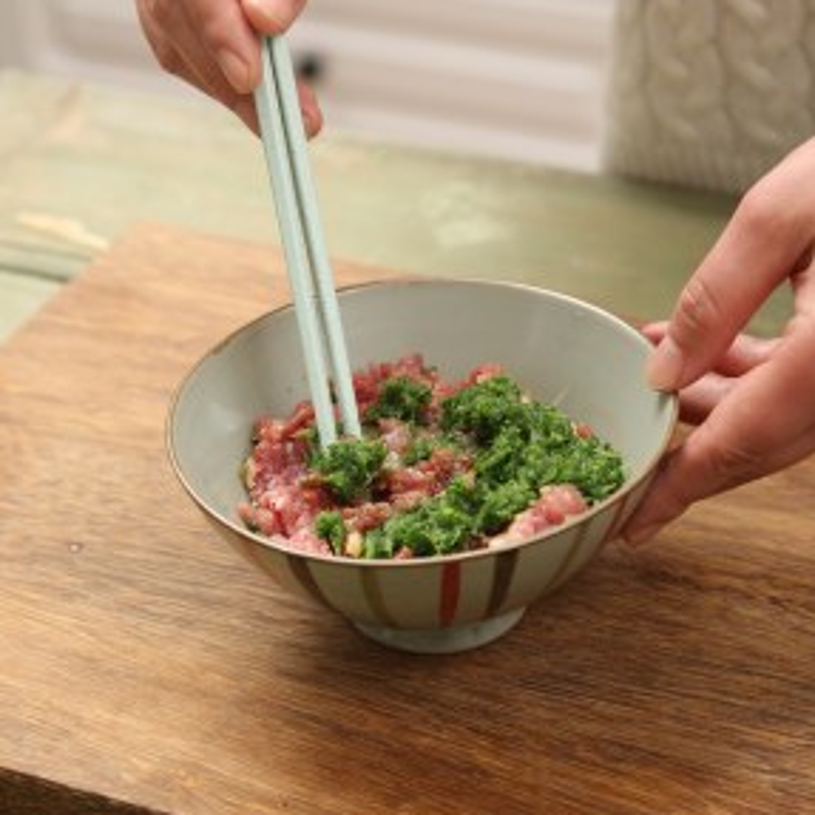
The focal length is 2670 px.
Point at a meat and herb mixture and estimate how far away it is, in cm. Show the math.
Location: (424, 467)
Edge pixels: (245, 484), (617, 452)
Span in the image = √((617 - 245)² + (484 - 452)²) = 373 px
Real span ≈ 9.9 cm
Distance from the camera = focal length · real span / span in the image = 2670 · 9.9 / 373 = 70.9 cm
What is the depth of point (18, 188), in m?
0.952
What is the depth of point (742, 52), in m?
0.909
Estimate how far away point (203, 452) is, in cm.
72.0
